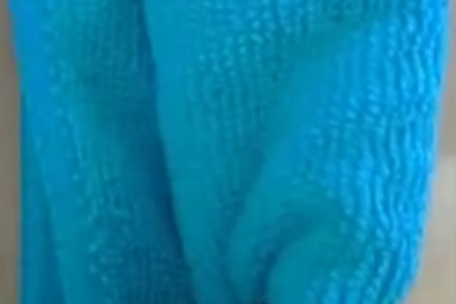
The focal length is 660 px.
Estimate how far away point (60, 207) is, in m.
0.102
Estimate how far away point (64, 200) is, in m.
0.102
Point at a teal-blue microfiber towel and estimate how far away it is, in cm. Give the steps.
Position in the image: (229, 3)
Edges: (23, 228), (422, 228)
Span in pixels = 422 - 23 = 399 px
Real span ≈ 6.2 cm
Distance = focal length × real span / span in pixels = 660 × 6.2 / 399 = 10.3 cm
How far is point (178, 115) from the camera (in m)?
0.106
